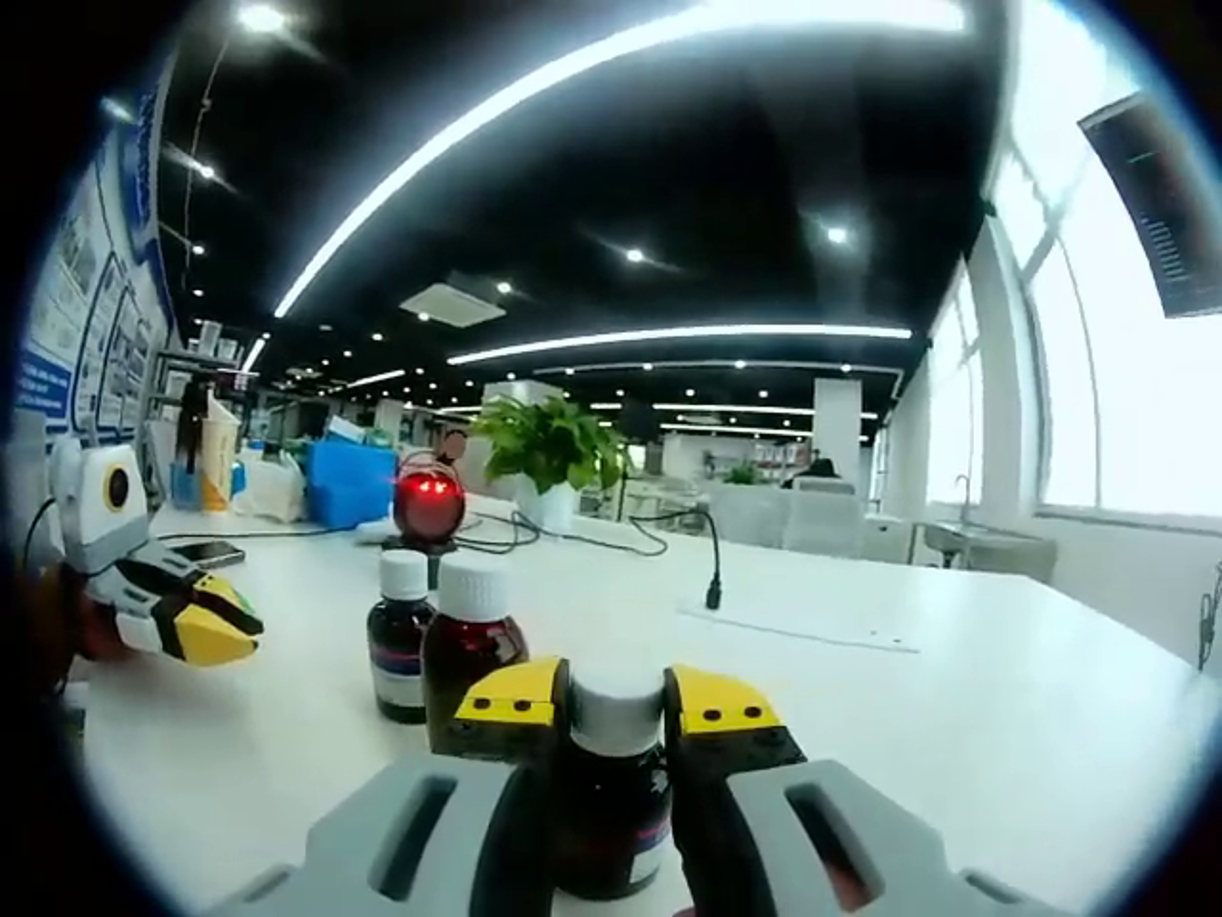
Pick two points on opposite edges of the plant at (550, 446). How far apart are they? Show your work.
True size ≈ 29.6 cm
Edge pixels: (491, 446), (621, 446)
Apparent size = 621 − 491 = 130 px
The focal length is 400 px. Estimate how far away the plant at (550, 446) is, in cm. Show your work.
Depth = focal length × true size ÷ apparent size = 400 × 29.6 ÷ 130 = 91.1 cm
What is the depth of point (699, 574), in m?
0.659
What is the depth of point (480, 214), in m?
2.588
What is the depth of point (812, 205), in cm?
219.2
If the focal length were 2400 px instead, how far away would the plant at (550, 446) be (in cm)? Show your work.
Depth = focal length × true size ÷ apparent size = 2400 × 29.6 ÷ 130 = 546.5 cm
